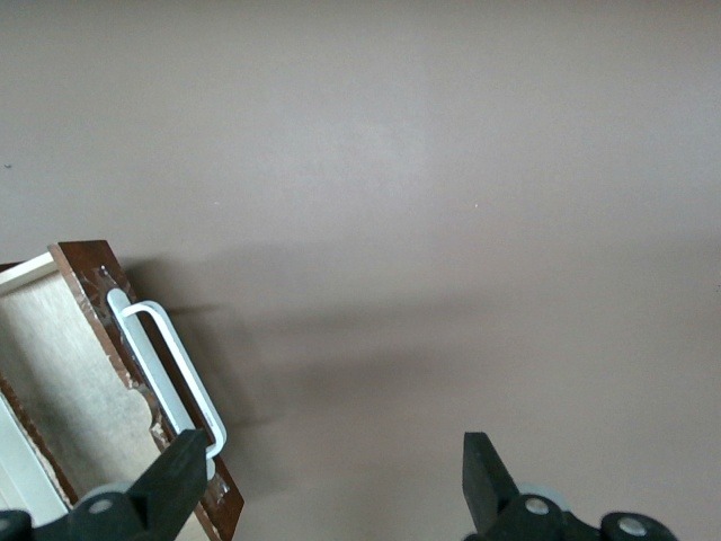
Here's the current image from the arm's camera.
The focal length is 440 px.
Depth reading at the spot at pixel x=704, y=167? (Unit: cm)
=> around 56.7 cm
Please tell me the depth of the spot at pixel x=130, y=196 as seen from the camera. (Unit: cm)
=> around 55.0 cm
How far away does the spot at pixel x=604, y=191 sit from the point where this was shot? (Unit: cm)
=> around 56.7 cm
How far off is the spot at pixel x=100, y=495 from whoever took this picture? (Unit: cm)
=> around 10.6 cm
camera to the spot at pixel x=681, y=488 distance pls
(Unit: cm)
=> around 63.0 cm
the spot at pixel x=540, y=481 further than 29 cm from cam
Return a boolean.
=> true
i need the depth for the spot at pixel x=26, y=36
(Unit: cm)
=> around 52.2 cm
